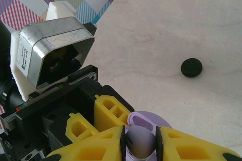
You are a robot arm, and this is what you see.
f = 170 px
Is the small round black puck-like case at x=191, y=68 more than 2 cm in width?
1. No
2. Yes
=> 2
